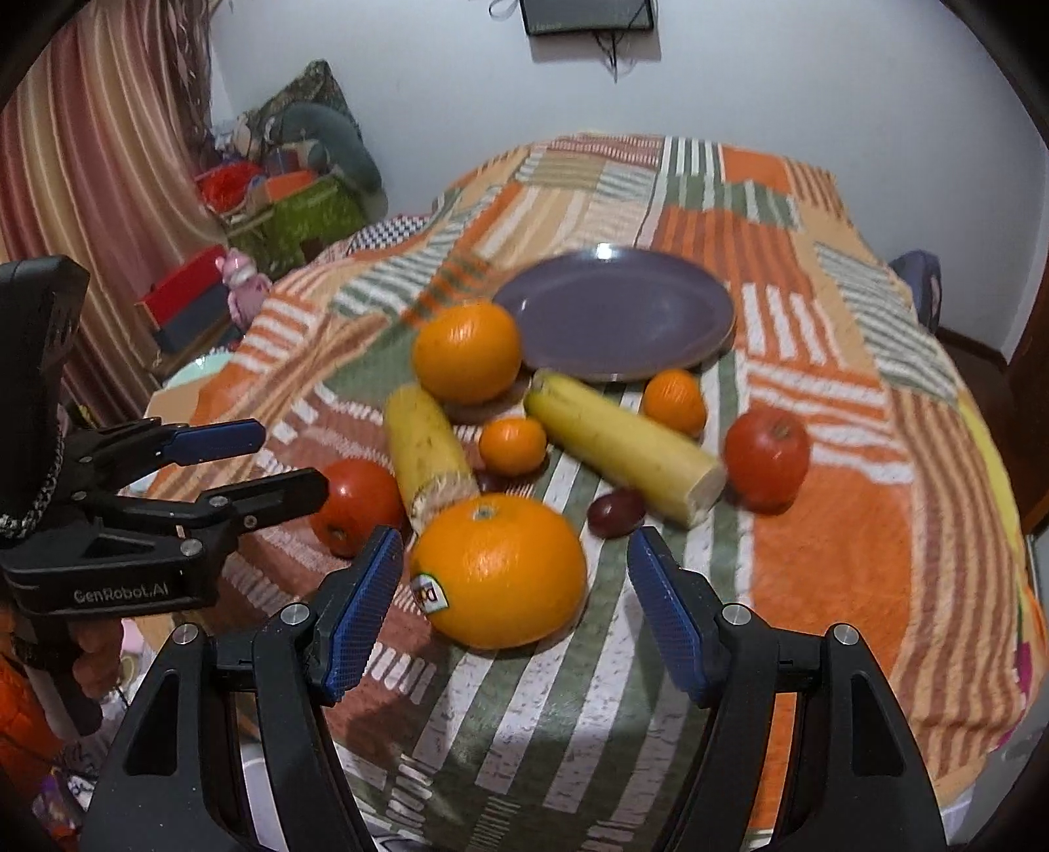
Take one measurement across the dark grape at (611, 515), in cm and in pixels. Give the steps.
Physical size ≈ 2.7 cm
Edge pixels: (588, 526), (644, 502)
Size in pixels = √((644 - 588)² + (526 - 502)²) = 61 px
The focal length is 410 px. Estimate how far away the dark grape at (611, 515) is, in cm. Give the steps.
Distance = focal length × physical size / size in pixels = 410 × 2.7 / 61 = 18.1 cm
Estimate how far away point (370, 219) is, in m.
1.543
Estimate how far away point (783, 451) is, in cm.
14.5
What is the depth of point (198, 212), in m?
1.099
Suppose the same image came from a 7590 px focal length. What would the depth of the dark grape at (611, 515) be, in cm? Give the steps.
Distance = focal length × physical size / size in pixels = 7590 × 2.7 / 61 = 336.0 cm
